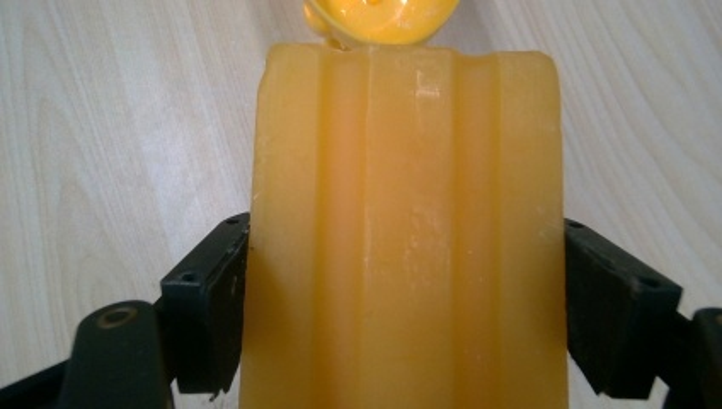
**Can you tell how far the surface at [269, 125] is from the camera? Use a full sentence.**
The estimated depth of the surface at [269, 125] from the camera is 8.2 centimetres.

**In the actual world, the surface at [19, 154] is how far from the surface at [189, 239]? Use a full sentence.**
The direct distance between the surface at [19, 154] and the surface at [189, 239] works out to 9.3 centimetres.

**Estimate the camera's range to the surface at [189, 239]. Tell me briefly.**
The scene depth at the surface at [189, 239] is 17.3 centimetres.

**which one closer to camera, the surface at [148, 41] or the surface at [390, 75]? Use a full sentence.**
Measured from the camera, the closer of the surface at [148, 41] and the surface at [390, 75] is the surface at [390, 75].

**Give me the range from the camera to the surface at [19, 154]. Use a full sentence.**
From where the picture was taken, the surface at [19, 154] is about 17.6 centimetres away.

